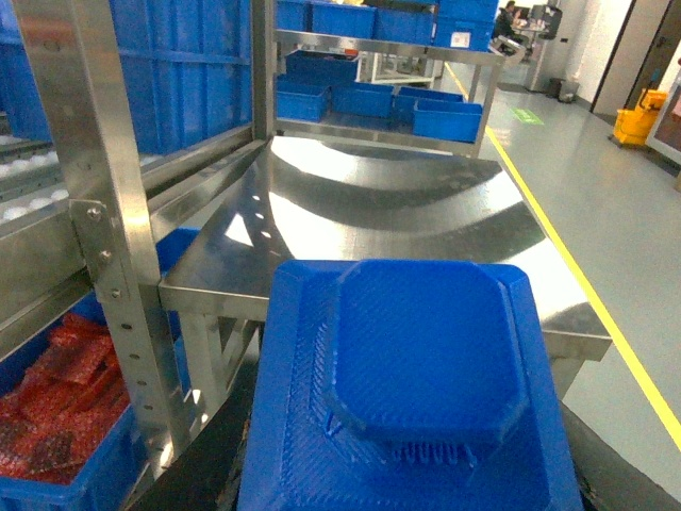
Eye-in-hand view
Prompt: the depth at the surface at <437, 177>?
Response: About 90.7 centimetres.

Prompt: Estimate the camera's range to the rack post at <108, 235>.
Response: Around 42.7 centimetres.

